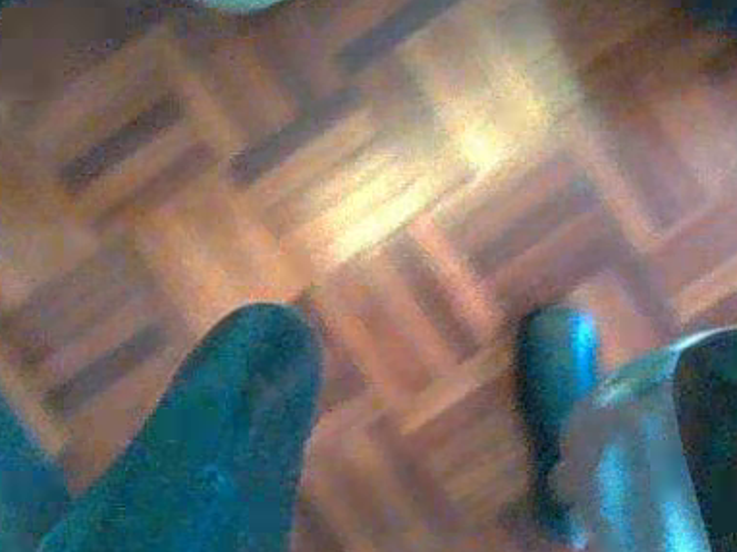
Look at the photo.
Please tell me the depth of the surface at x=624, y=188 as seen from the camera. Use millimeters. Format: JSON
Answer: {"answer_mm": 631}
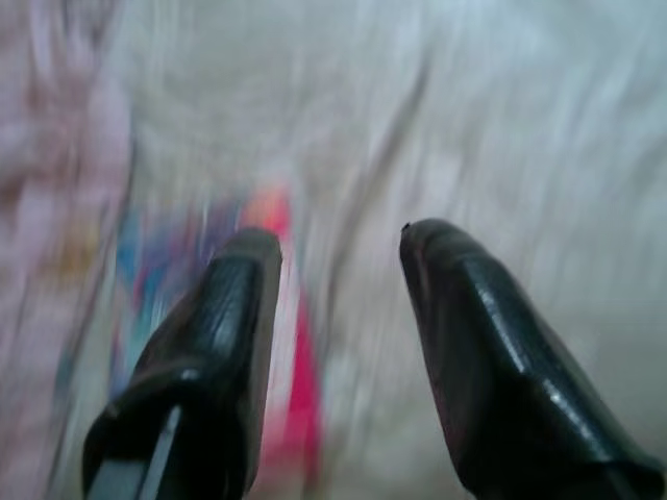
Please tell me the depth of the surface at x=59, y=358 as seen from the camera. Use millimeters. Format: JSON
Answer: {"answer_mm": 296}
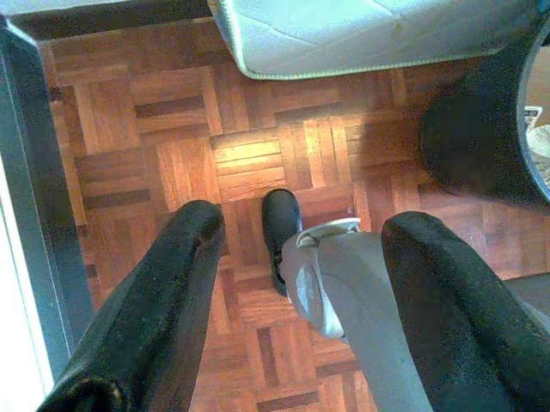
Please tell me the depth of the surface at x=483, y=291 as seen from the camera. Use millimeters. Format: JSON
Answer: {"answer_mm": 66}
